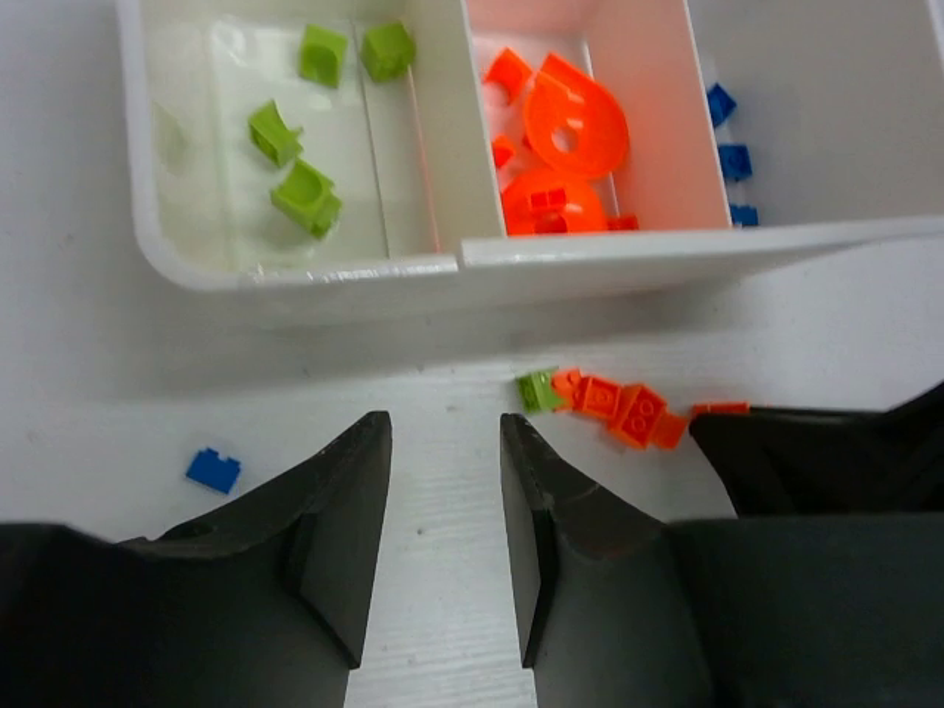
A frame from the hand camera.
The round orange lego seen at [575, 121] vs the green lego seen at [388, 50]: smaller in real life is the green lego.
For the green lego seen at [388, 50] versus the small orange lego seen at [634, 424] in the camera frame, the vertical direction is up.
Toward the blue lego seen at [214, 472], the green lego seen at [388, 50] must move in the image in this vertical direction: down.
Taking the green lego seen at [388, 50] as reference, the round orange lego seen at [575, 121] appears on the right side in the photo.
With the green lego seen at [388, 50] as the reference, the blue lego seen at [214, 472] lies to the left in the picture.
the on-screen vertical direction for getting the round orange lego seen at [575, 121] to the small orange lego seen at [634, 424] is down
